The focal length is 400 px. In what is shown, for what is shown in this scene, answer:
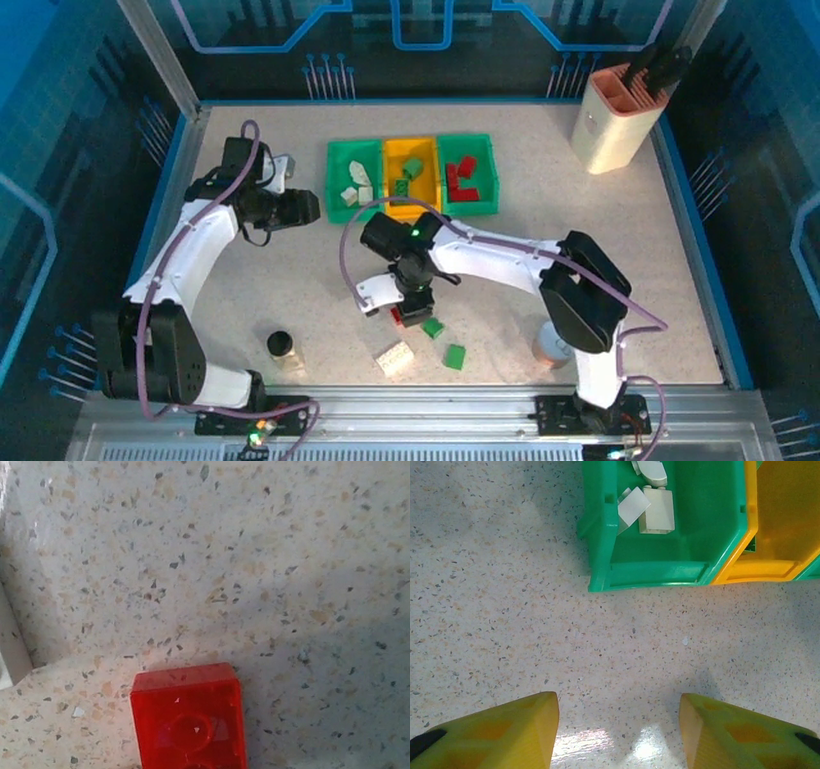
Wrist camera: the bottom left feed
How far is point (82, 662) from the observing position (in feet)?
0.439

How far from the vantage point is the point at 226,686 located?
115 mm

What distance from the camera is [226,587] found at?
0.134m

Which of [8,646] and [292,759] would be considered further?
[292,759]

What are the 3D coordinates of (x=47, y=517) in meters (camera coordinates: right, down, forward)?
(-0.050, -0.031, 0.126)

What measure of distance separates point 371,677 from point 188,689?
0.227 ft

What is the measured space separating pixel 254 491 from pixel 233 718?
70mm

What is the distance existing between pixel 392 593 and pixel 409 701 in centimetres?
4.0

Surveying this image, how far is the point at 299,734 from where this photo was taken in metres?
0.144

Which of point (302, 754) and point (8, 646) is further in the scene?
point (302, 754)

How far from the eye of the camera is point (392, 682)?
144 mm

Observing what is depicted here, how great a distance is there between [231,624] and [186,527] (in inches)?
1.37

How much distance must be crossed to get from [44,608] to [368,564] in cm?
10.7

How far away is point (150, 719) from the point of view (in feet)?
0.377

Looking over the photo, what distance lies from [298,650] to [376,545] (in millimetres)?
42

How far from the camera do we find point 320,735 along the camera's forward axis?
0.145 metres

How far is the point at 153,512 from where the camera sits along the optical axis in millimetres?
129

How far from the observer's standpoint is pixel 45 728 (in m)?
0.136

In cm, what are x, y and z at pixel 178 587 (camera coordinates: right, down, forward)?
(-0.9, -0.9, 13.3)

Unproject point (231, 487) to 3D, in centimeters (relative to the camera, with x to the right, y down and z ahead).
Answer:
(0.8, -3.9, 12.9)
